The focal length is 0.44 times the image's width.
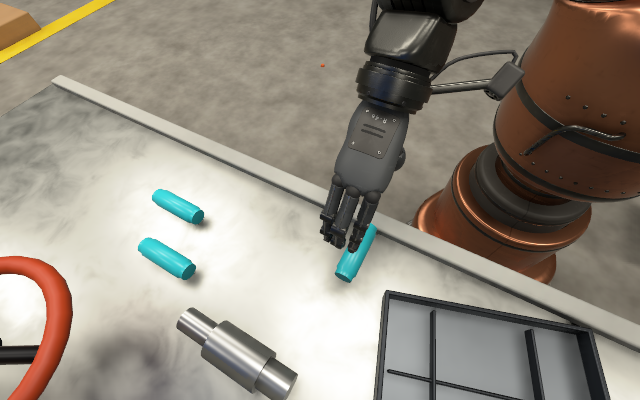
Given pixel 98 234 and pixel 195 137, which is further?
pixel 195 137

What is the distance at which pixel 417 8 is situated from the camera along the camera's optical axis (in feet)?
0.710

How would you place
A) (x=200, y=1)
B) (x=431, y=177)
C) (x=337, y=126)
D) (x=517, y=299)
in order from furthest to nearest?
1. (x=200, y=1)
2. (x=337, y=126)
3. (x=431, y=177)
4. (x=517, y=299)

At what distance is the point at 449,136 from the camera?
1.691m

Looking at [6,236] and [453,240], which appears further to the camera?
[453,240]

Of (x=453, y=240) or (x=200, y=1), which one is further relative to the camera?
(x=200, y=1)

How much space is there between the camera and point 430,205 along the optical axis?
3.784 feet

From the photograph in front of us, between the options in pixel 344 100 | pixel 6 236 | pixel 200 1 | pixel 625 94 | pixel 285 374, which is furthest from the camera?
pixel 200 1

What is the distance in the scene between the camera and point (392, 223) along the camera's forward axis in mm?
441

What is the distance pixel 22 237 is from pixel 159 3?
3157 mm

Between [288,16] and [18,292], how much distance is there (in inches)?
106.84

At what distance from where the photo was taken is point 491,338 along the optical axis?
36.2 centimetres

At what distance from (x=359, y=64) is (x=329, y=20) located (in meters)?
0.669

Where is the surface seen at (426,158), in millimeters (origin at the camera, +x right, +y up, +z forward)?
(592, 231, 1611)

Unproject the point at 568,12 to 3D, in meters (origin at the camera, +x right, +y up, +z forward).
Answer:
(0.407, 0.307, 0.475)

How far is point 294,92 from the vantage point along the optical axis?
1.966 meters

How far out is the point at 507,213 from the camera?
80.4 centimetres

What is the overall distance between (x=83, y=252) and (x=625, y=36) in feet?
2.883

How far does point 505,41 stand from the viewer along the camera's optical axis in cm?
217.1

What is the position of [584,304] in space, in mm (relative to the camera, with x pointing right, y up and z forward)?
(336, -133, 368)

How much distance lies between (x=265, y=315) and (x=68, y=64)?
2931mm

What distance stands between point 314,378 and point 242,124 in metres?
1.693

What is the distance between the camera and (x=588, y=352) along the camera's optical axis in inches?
13.14
